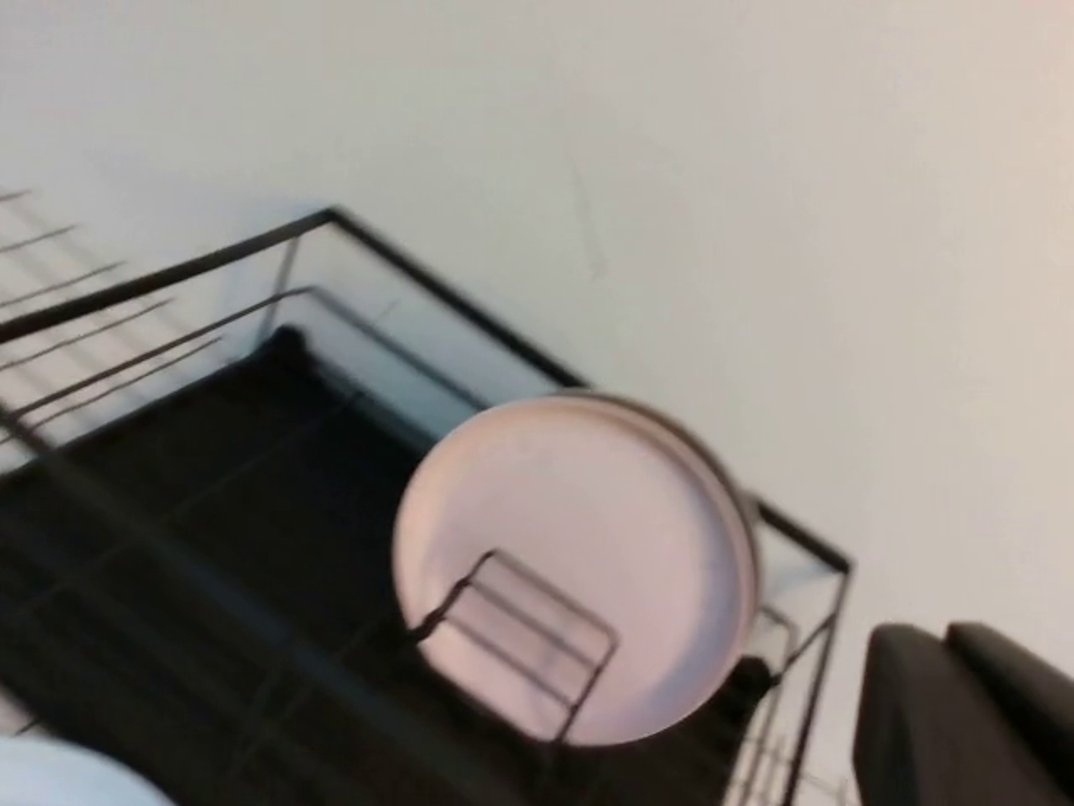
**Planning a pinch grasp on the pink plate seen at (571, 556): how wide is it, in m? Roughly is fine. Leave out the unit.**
0.18

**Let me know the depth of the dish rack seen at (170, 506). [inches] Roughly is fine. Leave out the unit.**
22

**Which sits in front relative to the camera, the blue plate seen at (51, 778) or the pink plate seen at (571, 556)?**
blue plate

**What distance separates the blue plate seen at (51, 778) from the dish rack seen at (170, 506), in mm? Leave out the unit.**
176

